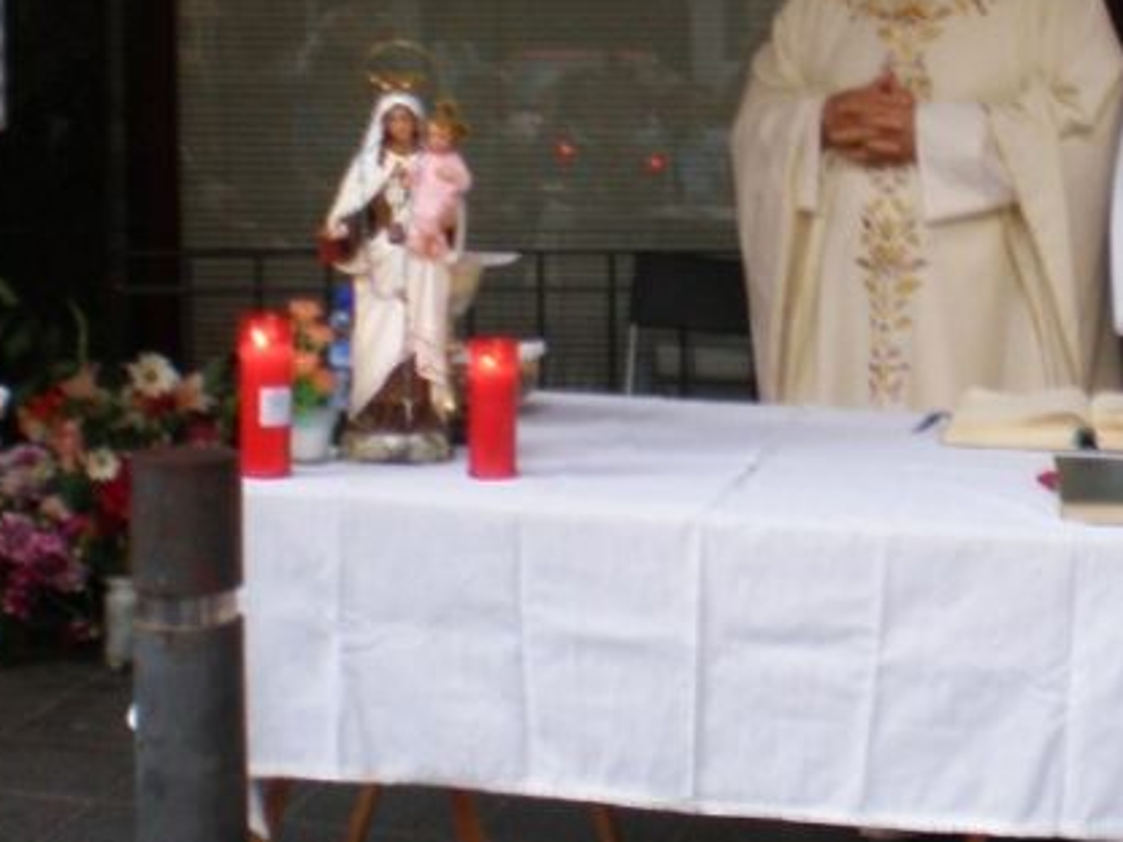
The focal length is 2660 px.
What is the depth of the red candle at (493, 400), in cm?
375.4
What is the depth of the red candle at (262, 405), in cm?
375.0
